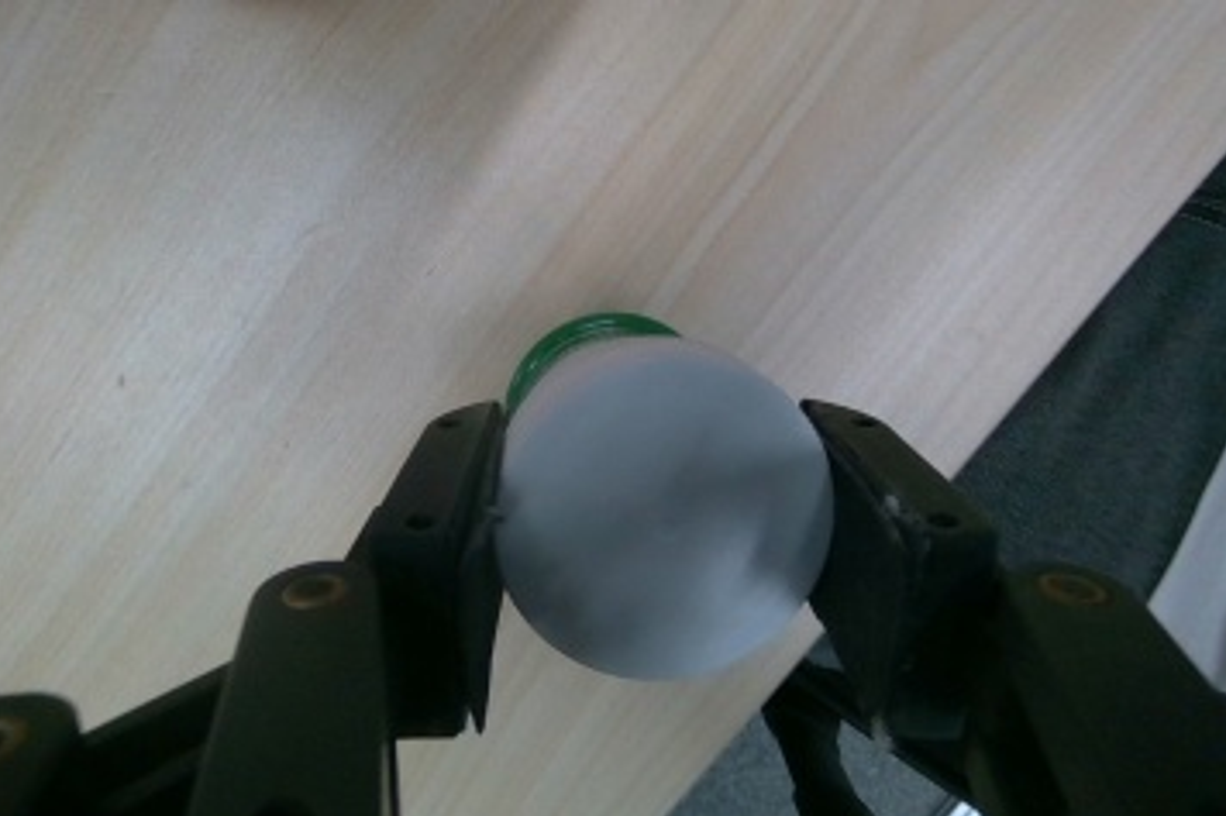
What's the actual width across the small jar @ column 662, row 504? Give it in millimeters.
38 millimeters.
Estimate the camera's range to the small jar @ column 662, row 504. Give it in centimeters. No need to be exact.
8 centimeters.
